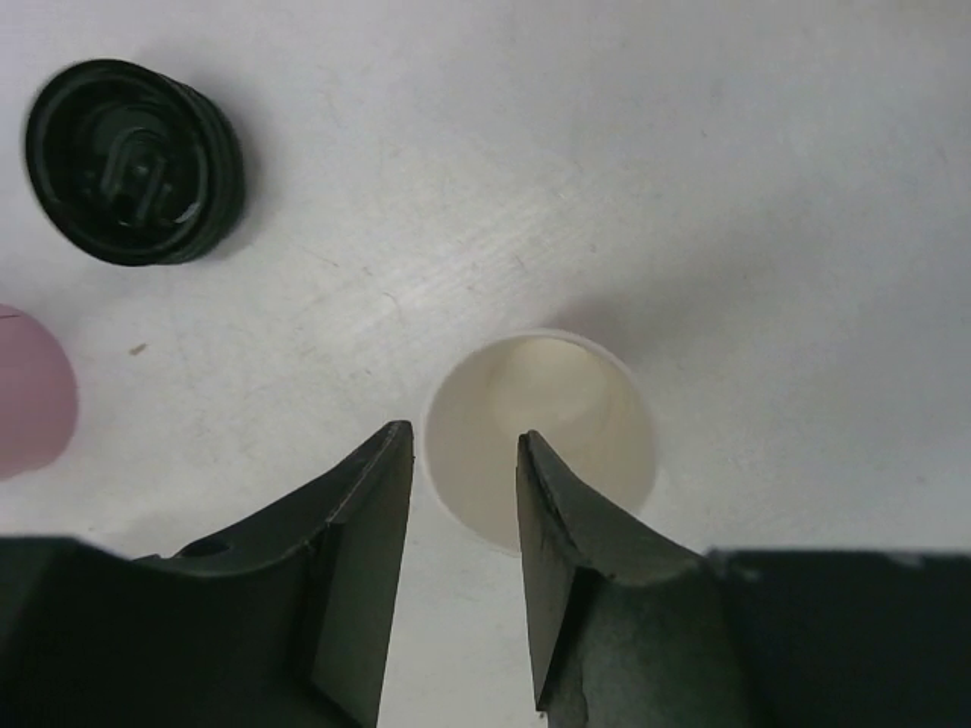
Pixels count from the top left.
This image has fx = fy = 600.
Prompt: Which way should the camera turn, left or right, for the pink cup to leave the frame before whatever is at the centre of the current view does?
[a] left
[b] right
Response: b

Prompt: Once the photo is flipped left to right, which side of the frame holds the pink cup, right or left?
[a] left
[b] right
Response: b

Prompt: Treating the image as a 2D array with row 0 at the bottom, is the pink cup in a lower-numbered row than the black plastic lid?
[a] no
[b] yes
Response: b

Prompt: In top-left-origin pixel coordinates, would checking whether the y of the black plastic lid is below the y of the pink cup numerically return true?
[a] yes
[b] no
Response: a

Prompt: If only the right half of the picture were blacked out, would the black plastic lid be mostly blacked out too?
[a] no
[b] yes
Response: a

